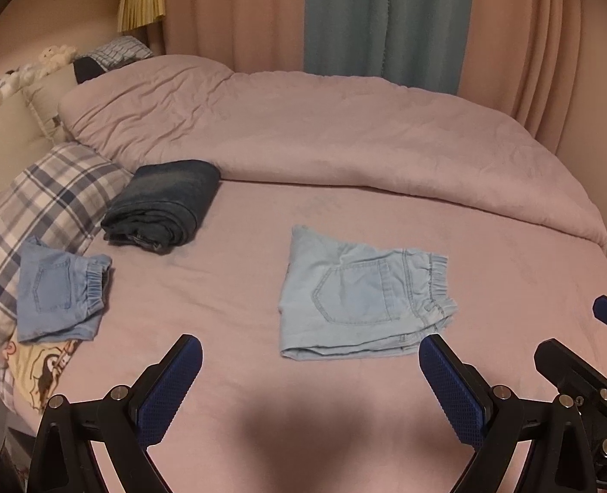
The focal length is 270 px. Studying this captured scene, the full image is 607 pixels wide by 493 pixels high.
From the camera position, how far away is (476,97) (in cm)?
88.1

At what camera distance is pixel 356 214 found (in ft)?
1.575

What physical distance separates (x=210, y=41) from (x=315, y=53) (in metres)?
0.495

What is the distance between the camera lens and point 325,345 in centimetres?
28.9

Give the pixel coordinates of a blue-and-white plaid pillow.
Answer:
(43, 206)

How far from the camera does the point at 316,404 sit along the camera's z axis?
0.854ft

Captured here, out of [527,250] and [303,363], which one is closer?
[303,363]

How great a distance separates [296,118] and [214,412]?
0.667m

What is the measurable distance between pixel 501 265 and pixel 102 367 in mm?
670

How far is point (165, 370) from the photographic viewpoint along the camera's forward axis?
7.9 cm

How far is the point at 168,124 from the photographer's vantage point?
0.633 metres

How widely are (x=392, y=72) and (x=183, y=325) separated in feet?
3.730

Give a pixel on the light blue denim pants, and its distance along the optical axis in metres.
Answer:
[357, 297], 0.332 metres

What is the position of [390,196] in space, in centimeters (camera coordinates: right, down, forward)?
(17.5, -10.3, 51.5)

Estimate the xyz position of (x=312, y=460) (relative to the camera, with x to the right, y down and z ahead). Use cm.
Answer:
(0.8, 22.1, 21.0)

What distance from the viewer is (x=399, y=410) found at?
24.4 centimetres

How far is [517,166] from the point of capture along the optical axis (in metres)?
0.498

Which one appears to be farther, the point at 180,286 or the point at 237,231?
the point at 237,231

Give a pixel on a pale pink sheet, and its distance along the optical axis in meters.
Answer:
[237,292], 0.367 meters

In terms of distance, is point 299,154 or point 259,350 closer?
point 259,350
